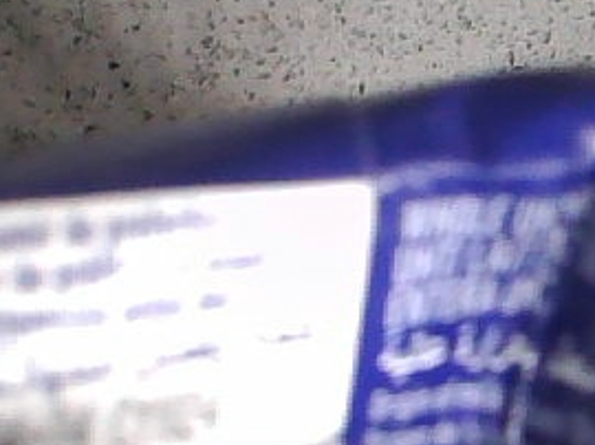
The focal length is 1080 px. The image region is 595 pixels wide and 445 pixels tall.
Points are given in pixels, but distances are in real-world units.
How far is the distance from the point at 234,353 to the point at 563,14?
230 mm

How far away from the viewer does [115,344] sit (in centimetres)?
6.2

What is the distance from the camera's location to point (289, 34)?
27.2 centimetres

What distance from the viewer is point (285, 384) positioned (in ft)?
0.224

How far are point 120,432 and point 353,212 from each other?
0.019 metres

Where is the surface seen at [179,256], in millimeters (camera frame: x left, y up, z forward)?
(7, -2, 62)

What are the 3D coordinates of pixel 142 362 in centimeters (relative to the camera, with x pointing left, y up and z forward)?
(0.9, -0.8, 6.4)

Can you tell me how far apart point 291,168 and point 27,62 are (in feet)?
0.715

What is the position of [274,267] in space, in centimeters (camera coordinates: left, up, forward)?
(0.1, -0.3, 6.5)

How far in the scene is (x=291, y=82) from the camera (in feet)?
0.888

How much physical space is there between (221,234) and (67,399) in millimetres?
13

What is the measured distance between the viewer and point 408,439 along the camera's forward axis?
7.4 cm

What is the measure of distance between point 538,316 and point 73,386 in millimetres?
32

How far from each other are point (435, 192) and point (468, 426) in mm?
19

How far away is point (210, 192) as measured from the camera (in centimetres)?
6.1

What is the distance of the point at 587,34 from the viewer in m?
0.276

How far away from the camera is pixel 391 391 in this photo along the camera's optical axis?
0.236 feet

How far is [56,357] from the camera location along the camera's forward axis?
0.061m
